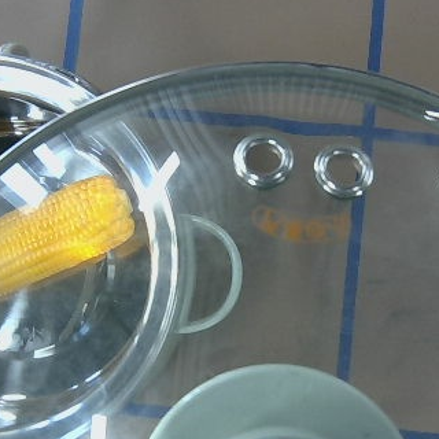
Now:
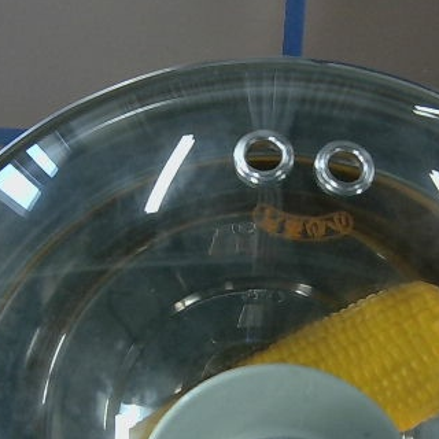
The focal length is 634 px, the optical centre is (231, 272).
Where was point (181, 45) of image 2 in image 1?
out of view
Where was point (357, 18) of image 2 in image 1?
[114, 15]
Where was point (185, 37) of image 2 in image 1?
[1, 22]
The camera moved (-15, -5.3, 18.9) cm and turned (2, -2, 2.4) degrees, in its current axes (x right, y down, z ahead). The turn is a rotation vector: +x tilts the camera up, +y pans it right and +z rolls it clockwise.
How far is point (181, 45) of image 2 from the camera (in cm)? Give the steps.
Match in image 1: out of view, so can't triangulate
Depth by eye: about 33.0 cm
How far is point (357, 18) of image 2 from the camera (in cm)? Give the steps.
Match in image 1: (114, 15)
Lens distortion: small
Corrected for the turn = (114, 15) rotated by (-2, 2, -2.4) degrees = (128, 46)
Shift in x = 128 - 357 = -229 px
Pixels from centre = 128 - 231 = -103 px
Depth = (focal length * move right - pixels from centre * move ahead) / shift = (634 * (-15) - (-103) * 18.9) / (-229) = (-9510 - (-1946.7)) / (-229) = -7563.3 / (-229) = 33.0 cm
